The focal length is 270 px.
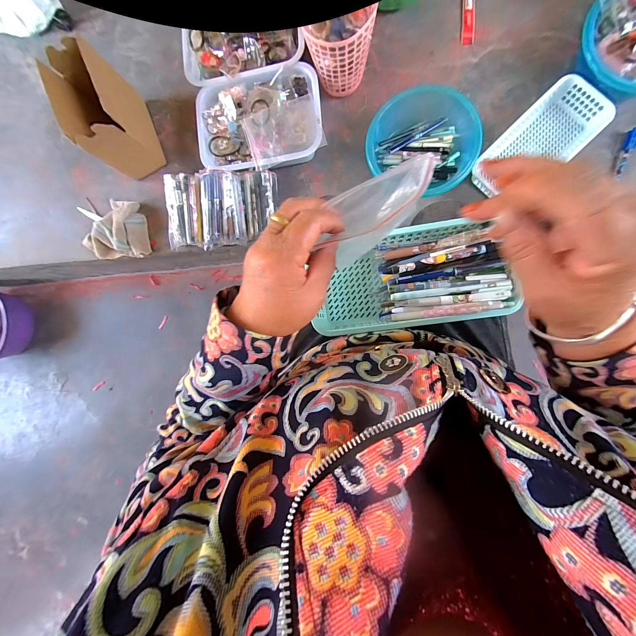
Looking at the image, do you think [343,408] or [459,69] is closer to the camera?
[343,408]

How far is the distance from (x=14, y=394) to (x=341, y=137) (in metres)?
1.46

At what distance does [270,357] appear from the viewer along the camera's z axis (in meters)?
0.23

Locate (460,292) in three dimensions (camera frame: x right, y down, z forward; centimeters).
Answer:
(18.0, -3.2, 34.3)

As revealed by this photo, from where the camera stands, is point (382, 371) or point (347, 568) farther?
point (382, 371)

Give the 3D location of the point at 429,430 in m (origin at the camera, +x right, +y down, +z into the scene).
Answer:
(0.059, 0.059, 0.143)

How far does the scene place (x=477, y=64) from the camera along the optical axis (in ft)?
2.06

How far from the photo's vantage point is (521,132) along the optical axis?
591 mm

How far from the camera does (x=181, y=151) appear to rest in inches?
28.14

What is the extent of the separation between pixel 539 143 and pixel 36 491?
1.96 metres

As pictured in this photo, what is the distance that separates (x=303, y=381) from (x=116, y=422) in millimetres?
1008

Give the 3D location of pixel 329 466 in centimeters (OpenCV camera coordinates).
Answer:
(0.6, 7.4, 13.5)

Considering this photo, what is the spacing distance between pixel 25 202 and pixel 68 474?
37.66 inches

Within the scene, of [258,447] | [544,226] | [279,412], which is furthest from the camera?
[279,412]

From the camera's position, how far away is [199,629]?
0.397 feet

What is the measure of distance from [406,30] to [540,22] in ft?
0.96

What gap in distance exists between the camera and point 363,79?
0.67m

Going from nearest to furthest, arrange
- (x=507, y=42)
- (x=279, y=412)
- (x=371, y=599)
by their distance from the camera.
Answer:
(x=371, y=599) → (x=279, y=412) → (x=507, y=42)

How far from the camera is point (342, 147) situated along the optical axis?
0.68m

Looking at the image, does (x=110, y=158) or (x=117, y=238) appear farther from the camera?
(x=117, y=238)

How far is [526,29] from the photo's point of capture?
0.61 meters

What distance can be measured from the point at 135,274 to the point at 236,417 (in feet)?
2.92

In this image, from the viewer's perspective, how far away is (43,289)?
956mm
